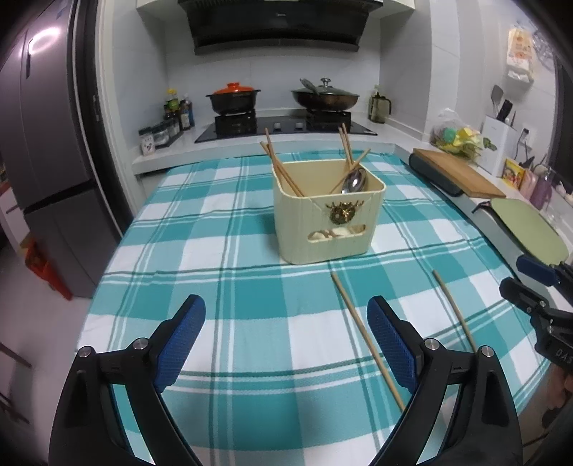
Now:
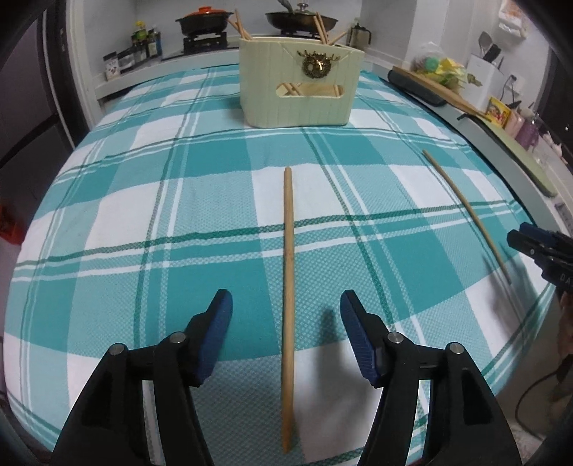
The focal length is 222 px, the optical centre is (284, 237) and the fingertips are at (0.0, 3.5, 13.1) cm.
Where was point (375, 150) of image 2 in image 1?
[390, 281]
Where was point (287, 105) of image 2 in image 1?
[317, 247]
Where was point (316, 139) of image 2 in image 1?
[339, 278]
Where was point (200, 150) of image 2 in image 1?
[245, 290]
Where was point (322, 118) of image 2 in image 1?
[346, 252]
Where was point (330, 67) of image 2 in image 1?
[354, 213]
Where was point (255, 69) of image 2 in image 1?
[288, 218]
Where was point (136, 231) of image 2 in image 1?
[201, 362]
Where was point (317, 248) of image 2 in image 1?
[331, 386]
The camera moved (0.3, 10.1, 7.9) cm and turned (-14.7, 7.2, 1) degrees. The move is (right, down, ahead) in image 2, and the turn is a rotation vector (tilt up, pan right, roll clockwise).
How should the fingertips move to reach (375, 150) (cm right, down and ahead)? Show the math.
Match in image 1: (390, 281)
Lens distortion: too large to triangulate
Depth by eye ≈ 26.4 cm
Right of the camera ≈ 12.3 cm
Down from the camera ≈ -11.8 cm
Offset = (right, down, depth) − fingertips = (12.3, -11.8, 26.4) − (0.0, 3.5, 13.1) = (12.3, -15.3, 13.3) cm
Between the fingers? no
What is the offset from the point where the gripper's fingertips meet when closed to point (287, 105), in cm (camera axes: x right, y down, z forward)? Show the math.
Match in image 1: (317, 247)
Lens distortion: too large to triangulate
Depth by eye ≈ 25.2 cm
Right of the camera ≈ 0.4 cm
Down from the camera ≈ -17.2 cm
Offset = (right, down, depth) − fingertips = (0.4, -17.2, 25.2) − (0.0, 3.5, 13.1) = (0.4, -20.7, 12.1) cm
Between the fingers? no
